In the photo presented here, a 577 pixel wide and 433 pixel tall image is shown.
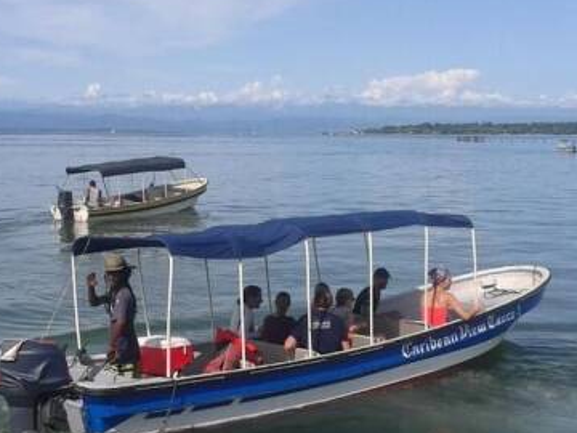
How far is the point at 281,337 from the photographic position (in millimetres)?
14402

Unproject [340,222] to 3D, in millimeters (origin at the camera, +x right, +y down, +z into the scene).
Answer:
(817, 91, 14829)

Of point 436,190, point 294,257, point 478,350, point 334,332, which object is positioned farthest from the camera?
point 436,190

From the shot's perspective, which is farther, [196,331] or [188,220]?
[188,220]

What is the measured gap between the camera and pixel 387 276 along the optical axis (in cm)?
1616

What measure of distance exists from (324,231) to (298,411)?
2751 millimetres

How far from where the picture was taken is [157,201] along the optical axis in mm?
41194

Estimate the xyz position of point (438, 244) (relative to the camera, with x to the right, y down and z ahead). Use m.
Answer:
(5.02, 0.95, 31.68)

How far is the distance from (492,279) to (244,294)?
762cm

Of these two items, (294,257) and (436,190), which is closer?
(294,257)

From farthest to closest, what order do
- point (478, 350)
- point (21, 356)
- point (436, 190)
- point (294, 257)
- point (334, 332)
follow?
point (436, 190) → point (294, 257) → point (478, 350) → point (334, 332) → point (21, 356)

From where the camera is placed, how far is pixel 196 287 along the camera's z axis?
23655mm

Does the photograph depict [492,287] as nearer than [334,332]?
No

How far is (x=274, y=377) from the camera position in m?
13.0

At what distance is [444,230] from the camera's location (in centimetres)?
3540

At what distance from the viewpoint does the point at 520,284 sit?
1913 cm

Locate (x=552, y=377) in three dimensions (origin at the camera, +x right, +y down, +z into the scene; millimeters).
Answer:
(4542, 2780, 16274)

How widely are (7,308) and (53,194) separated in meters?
35.3

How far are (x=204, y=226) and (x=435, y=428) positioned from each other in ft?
86.8

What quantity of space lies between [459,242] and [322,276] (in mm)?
8060

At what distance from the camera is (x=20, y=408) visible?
11.6 metres

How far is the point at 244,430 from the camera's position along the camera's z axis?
13.1m

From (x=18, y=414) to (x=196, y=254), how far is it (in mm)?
3064
